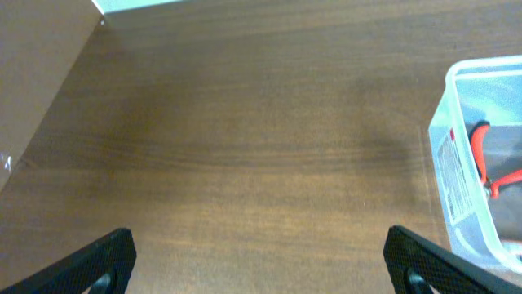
For the fingertips to be even with the pliers, the arm must advance 16 centimetres.
With respect to the fingers, the pliers is located on the right.
